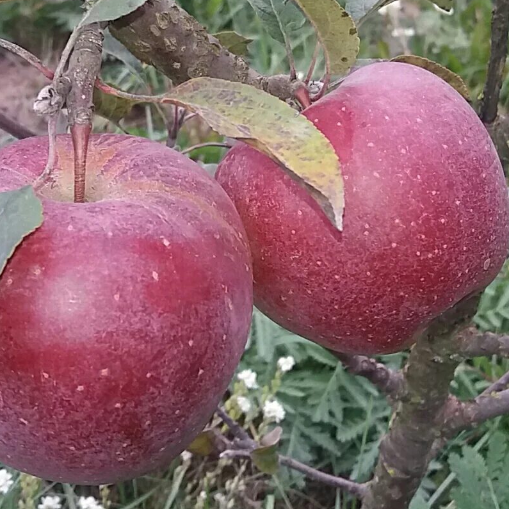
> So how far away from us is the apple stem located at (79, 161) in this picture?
About 26.6 cm
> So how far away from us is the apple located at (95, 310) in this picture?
About 24.8 cm
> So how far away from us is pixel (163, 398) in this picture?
About 25.9 cm
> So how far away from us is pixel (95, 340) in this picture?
About 24.9 cm
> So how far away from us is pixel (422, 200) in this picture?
About 28.1 cm
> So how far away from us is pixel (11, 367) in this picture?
About 25.3 cm
